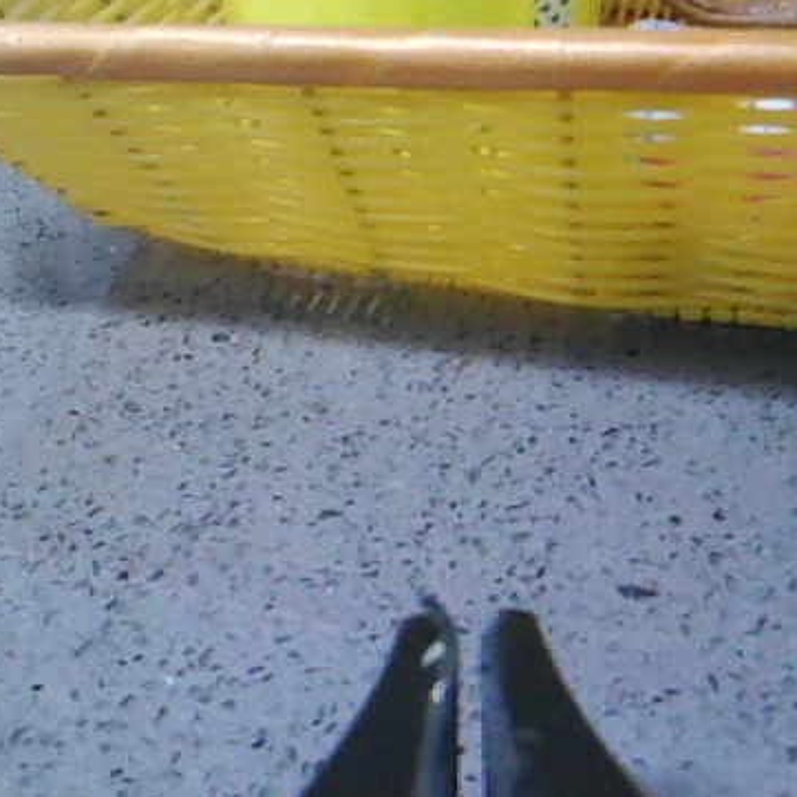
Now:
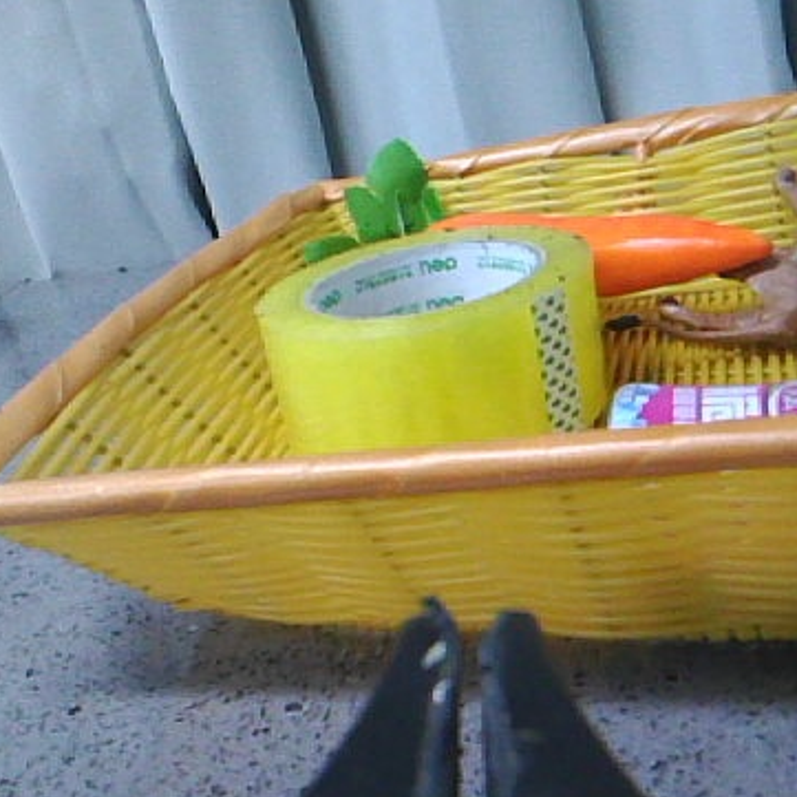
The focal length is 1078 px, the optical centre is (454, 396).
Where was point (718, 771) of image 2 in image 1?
[673, 443]
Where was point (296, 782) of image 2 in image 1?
[219, 409]
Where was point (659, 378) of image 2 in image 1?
hidden
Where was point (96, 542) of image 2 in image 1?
[4, 116]
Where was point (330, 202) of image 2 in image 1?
out of view
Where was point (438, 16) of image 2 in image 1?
out of view
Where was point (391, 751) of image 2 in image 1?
on the gripper
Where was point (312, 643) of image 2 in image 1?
[245, 279]
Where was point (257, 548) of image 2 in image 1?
[194, 147]
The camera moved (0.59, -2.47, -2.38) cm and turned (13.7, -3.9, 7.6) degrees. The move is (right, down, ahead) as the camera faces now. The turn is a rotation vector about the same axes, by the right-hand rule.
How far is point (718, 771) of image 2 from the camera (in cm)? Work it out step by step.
In image 1: (673, 443)
Lens distortion: small
Corrected for the turn = (673, 443) rotated by (-13.7, 3.9, -7.6) degrees = (783, 675)
Parallax in y = 675 − 771 = -96 px
Pixels from centre = 675 − 396 = 279 px
Depth = (focal length × move down − pixels from centre × move ahead) / parallax = (1078 × (-2.47) − 279 × (-2.38)) / (-96) = (-2662.66 − (-664.02)) / (-96) = -1998.64 / (-96) = 20.8 cm
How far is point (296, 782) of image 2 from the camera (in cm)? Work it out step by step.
In image 1: (219, 409)
Lens distortion: small
Corrected for the turn = (219, 409) rotated by (-13.7, 3.9, -7.6) degrees = (309, 697)
Parallax in y = 697 − 782 = -85 px
Pixels from centre = 697 − 396 = 301 px
Depth = (focal length × move down − pixels from centre × move ahead) / parallax = (1078 × (-2.47) − 301 × (-2.38)) / (-85) = (-2662.66 − (-716.38)) / (-85) = -1946.28 / (-85) = 22.9 cm
